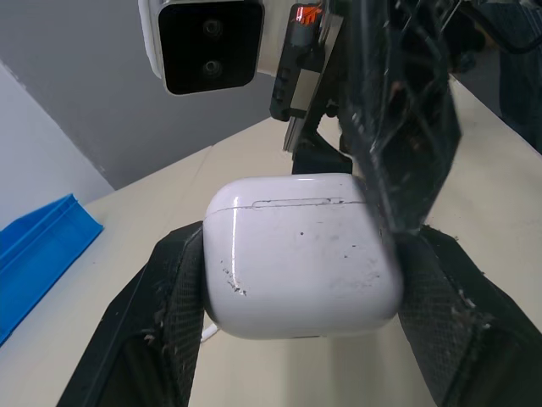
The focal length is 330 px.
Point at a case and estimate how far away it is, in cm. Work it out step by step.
Pixel: (301, 255)
Edges: (205, 262), (392, 250)
Span in the image = sqrt((392 - 205)^2 + (262 - 250)^2) = 187 px
Actual span ≈ 4.5 cm
Depth = focal length * actual span / span in the image = 330 * 4.5 / 187 = 7.9 cm
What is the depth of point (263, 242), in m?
0.079
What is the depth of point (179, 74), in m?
0.127
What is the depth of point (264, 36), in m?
0.129
